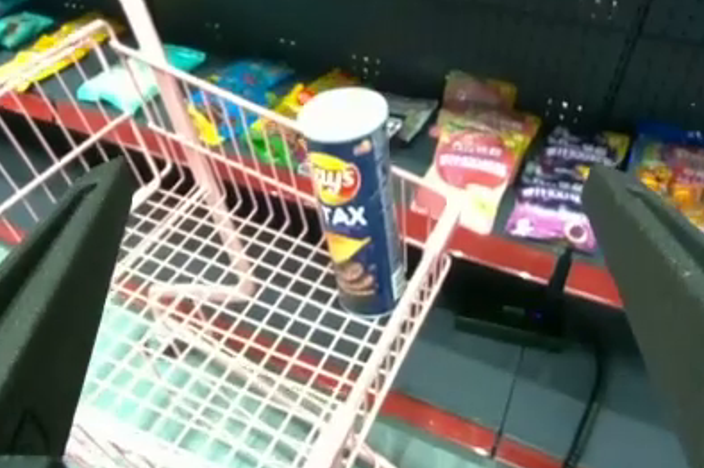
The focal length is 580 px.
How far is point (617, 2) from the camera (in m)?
0.781
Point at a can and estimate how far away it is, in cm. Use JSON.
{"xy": [343, 115], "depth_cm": 44.3}
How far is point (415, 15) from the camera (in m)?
0.913
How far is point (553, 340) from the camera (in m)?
1.038
